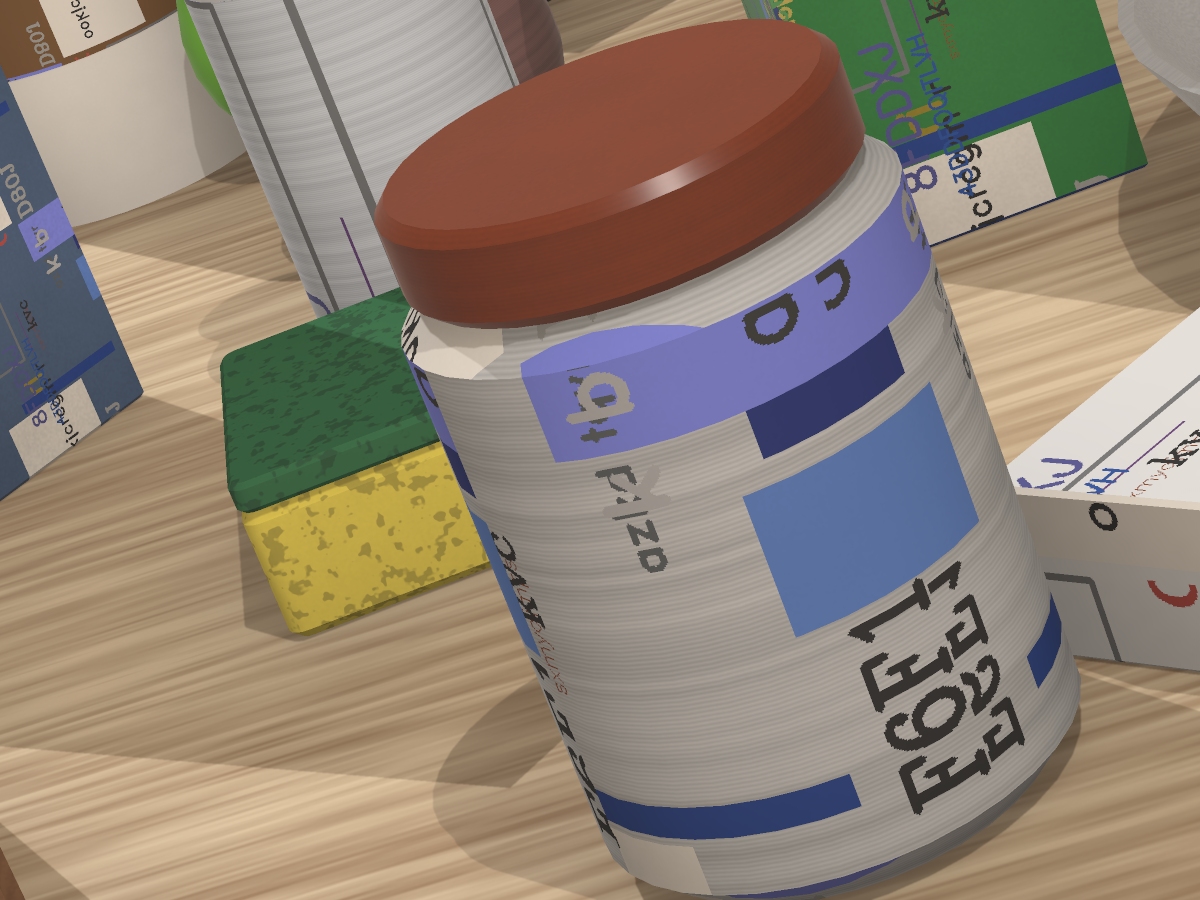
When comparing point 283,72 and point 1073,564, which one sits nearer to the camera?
point 1073,564

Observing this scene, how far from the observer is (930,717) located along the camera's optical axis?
546mm

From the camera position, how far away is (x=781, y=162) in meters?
0.523

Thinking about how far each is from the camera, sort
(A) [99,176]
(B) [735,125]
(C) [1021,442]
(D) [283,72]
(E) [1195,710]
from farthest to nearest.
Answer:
(A) [99,176]
(D) [283,72]
(C) [1021,442]
(E) [1195,710]
(B) [735,125]

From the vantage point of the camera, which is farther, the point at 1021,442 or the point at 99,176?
the point at 99,176

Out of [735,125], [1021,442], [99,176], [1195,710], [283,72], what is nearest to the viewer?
[735,125]

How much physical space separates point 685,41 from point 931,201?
0.678 feet

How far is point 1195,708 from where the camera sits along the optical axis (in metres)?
0.572

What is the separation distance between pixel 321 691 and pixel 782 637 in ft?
0.540

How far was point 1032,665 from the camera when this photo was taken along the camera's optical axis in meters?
0.559

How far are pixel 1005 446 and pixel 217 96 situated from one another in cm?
33.1

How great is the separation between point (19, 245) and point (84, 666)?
0.131 metres

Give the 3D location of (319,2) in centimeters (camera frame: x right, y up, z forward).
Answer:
(-5.2, 8.3, 74.4)

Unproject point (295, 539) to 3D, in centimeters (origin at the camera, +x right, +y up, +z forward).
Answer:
(-5.3, -1.6, 69.8)

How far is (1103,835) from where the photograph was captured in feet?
1.800

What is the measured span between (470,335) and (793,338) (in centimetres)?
4.4

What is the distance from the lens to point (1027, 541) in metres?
0.565

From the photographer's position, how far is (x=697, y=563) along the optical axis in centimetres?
53.3

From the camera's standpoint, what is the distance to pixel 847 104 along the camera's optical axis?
538mm

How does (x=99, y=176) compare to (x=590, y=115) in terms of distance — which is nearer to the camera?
(x=590, y=115)

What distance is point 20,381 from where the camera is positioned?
830mm

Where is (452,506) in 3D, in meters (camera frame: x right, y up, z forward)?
(-0.026, -0.010, 0.699)

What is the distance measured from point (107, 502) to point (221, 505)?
3.5 centimetres
